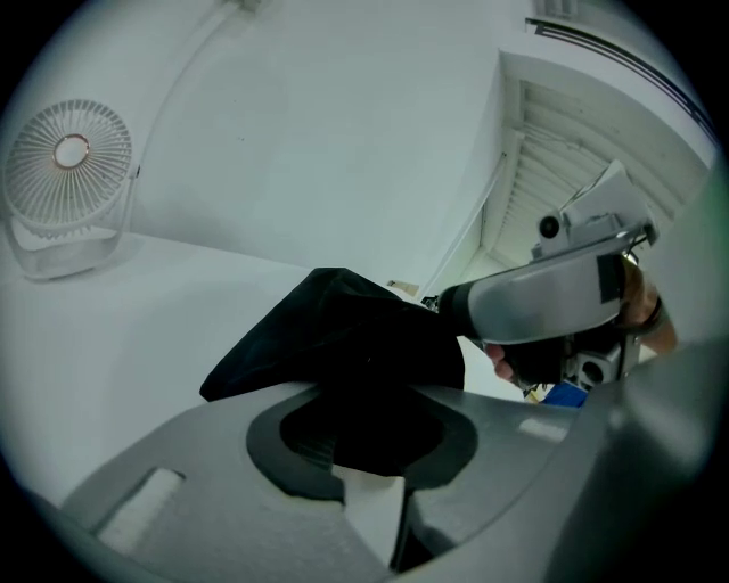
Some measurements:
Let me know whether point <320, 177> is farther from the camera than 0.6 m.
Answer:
no
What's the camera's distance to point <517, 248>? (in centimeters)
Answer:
approx. 312.5 cm
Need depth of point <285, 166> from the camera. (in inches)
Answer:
approx. 12.5 in
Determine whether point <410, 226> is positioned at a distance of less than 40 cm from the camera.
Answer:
no
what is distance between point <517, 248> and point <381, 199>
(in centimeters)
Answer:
approx. 437.7 cm
